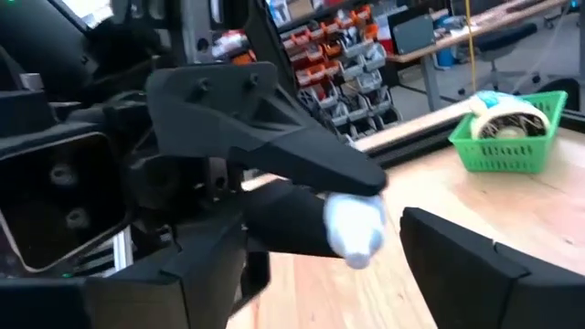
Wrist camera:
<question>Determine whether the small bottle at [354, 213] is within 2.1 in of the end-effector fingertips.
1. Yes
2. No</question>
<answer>1.</answer>
